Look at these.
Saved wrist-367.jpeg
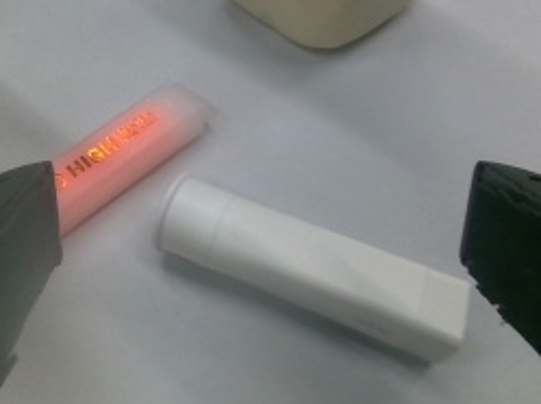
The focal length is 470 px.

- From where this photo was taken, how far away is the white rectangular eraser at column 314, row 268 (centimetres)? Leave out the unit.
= 13.1
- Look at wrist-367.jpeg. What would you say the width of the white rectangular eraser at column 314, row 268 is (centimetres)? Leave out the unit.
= 2.3
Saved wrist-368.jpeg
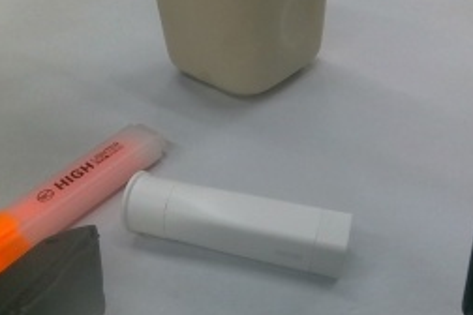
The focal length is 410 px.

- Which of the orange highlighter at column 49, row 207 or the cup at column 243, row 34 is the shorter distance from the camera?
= orange highlighter
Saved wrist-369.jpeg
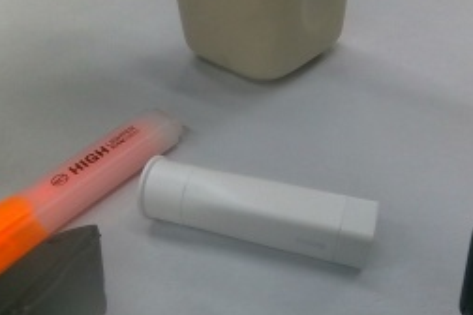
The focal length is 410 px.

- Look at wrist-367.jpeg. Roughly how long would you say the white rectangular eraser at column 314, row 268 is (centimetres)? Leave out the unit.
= 8.6
